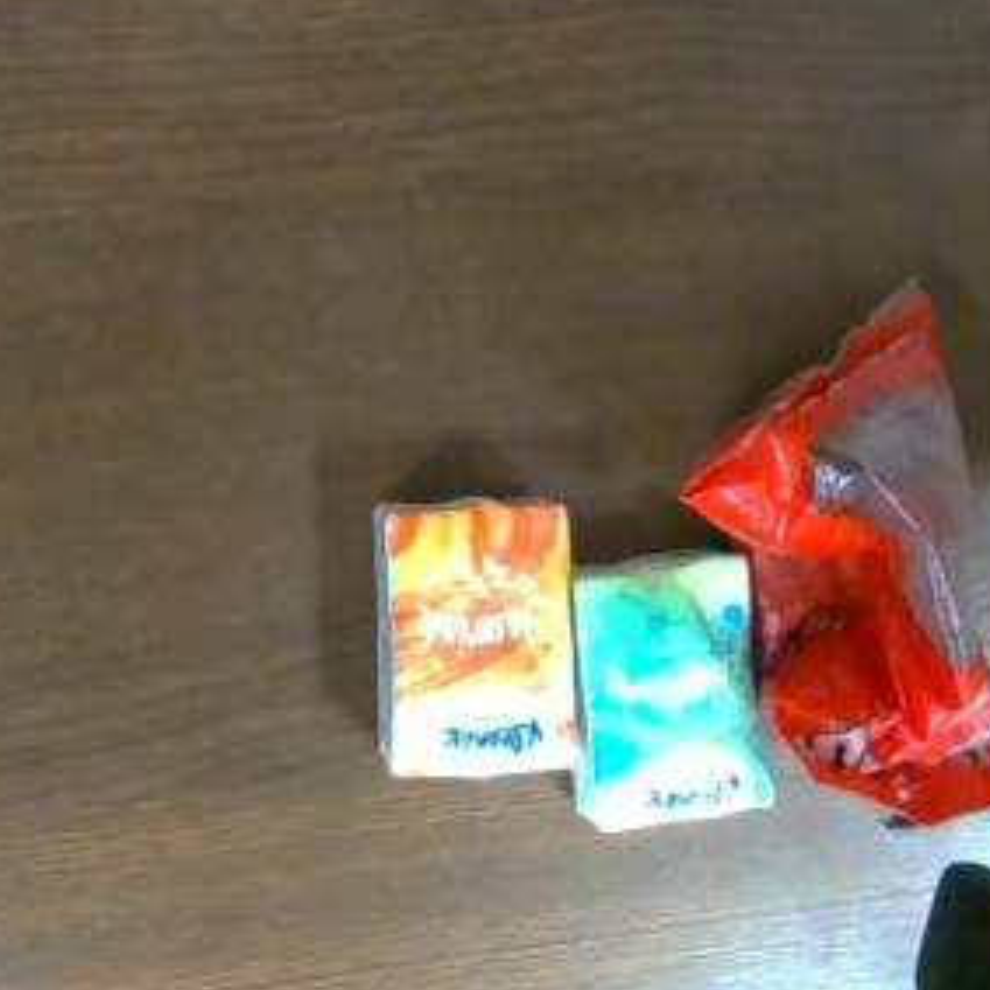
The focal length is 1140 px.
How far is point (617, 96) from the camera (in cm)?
34.0
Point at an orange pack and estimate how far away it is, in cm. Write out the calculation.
Position in the image: (477, 554)
Edges: (473, 501), (482, 774)
Span in the image = √((482 - 473)² + (774 - 501)²) = 273 px
Physical span ≈ 7.5 cm
Depth = focal length × physical span / span in the image = 1140 × 7.5 / 273 = 31.3 cm
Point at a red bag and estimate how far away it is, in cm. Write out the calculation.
Position in the image: (834, 481)
Edges: (801, 375), (920, 821)
Span in the image = √((920 - 801)² + (821 - 375)²) = 462 px
Physical span ≈ 12.7 cm
Depth = focal length × physical span / span in the image = 1140 × 12.7 / 462 = 31.3 cm
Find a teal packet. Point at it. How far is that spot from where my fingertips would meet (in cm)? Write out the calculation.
Where the fingertips would meet: at (364, 937), depth ≈ 9.5 cm
Teal packet: at (662, 606), depth ≈ 31.7 cm
Ahead = object depth - fingertip depth = 31.7 - 9.5 = 22.2 cm
Right of the fingertips ≈ 8.1 cm
Down from the fingertips ≈ -1.4 cm
Total distance = √(ahead² + right² + down²) = √(22.2² + 8.1² + (-1.4)²) = 23.7 cm
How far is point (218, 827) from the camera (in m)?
0.337
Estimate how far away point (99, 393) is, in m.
0.329
